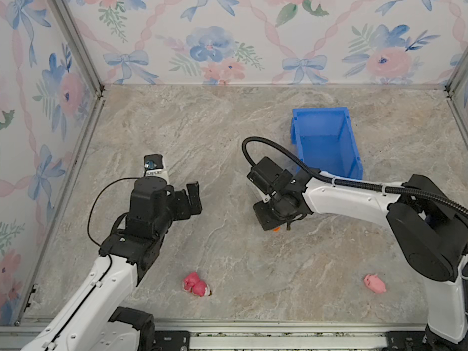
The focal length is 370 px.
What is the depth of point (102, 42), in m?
1.123
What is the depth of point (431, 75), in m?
1.238
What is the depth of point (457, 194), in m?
0.984
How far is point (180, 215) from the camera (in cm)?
77.1
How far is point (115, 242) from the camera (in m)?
0.604
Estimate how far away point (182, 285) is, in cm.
81.6
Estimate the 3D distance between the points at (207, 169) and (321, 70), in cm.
49.8
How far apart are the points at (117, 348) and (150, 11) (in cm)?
81.9
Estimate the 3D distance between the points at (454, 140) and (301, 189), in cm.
66.7
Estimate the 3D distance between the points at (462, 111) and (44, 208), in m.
1.283
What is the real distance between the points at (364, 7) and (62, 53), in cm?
86.8
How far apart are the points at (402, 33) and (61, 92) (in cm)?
101.1
